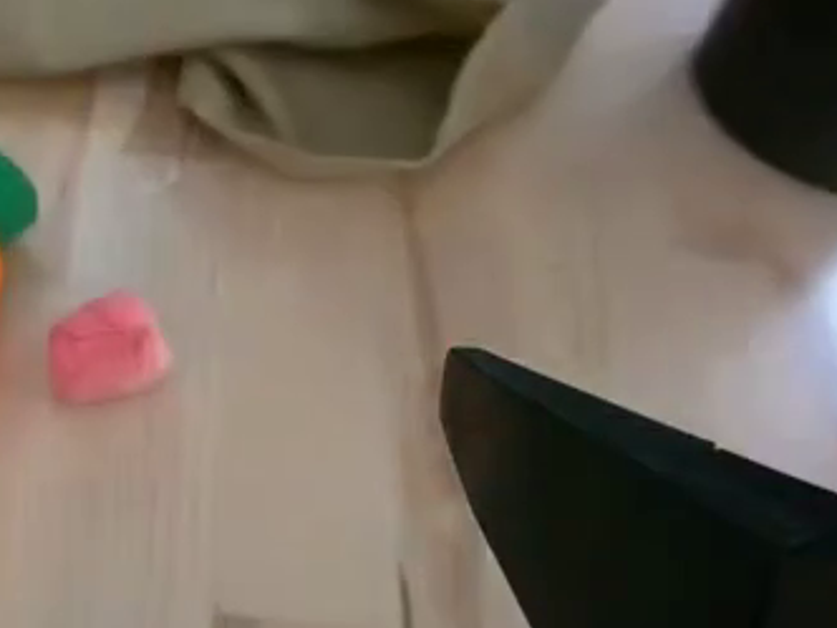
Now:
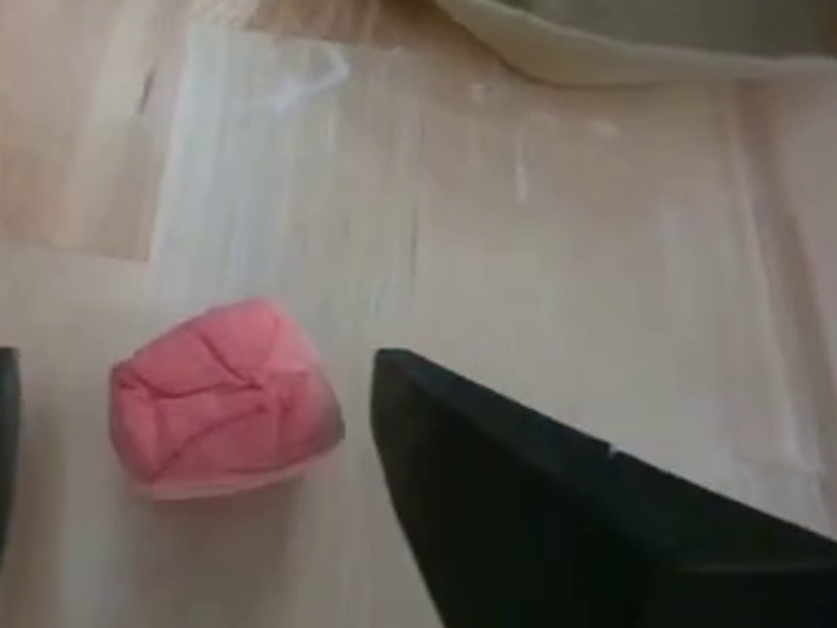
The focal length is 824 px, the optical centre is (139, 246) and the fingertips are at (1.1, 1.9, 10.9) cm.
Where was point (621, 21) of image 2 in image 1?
[322, 143]
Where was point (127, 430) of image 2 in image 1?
[58, 359]
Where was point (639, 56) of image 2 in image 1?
[327, 163]
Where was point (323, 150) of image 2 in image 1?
[166, 220]
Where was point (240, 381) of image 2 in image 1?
[115, 329]
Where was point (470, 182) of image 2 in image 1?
[249, 234]
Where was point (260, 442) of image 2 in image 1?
[126, 359]
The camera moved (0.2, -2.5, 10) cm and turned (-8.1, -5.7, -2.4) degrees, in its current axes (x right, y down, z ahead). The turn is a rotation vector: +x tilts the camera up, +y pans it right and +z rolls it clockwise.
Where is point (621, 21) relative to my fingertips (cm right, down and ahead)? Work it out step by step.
Match in image 1: (322, 143)
Lens distortion: small
Corrected for the turn = (322, 143) rotated by (8.1, 5.7, 2.4) degrees = (424, 27)
Parallax in x = 424 − 621 = -197 px
Pixels from centre = 424 − 139 = 285 px
Depth = (focal length × move right − pixels from centre × move ahead) / parallax = (824 × 0.2 − 285 × 10) / (-197) = (164.8 − 2850) / (-197) = -2685.2 / (-197) = 13.6 cm
Right of the camera = (x − centre x) × depth / focal length = (621 − 139) × 13.6 / 824 = 8.0 cm
Down from the camera = (y − centre y) × depth / focal length = (21 − 246) × 13.6 / 824 = -3.7 cm
From the fingertips = (right, down, depth) − fingertips = (8.0, -3.7, 13.6) − (1.1, 1.9, 10.9) = (6.9, -5.6, 2.7) cm
Between the fingers? no
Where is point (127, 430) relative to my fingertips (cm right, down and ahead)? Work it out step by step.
Match in image 1: (58, 359)
Lens distortion: small
Corrected for the turn = (58, 359) rotated by (8.1, 5.7, 2.4) degrees = (139, 240)
Parallax in y = 240 − 430 = -190 px
Pixels from centre = 240 − 246 = -6 px
Depth = (focal length × move down − pixels from centre × move ahead) / parallax = (824 × (-2.5) − (-6) × 10) / (-190) = (-2060 − (-60)) / (-190) = -2000 / (-190) = 10.5 cm
Right of the camera = (x − centre x) × depth / focal length = (127 − 139) × 10.5 / 824 = -0.2 cm
Down from the camera = (y − centre y) × depth / focal length = (430 − 246) × 10.5 / 824 = 2.3 cm
From the fingertips = (right, down, depth) − fingertips = (-0.2, 2.3, 10.5) − (1.1, 1.9, 10.9) = (-1.3, 0.4, -0.4) cm
Between the fingers? yes
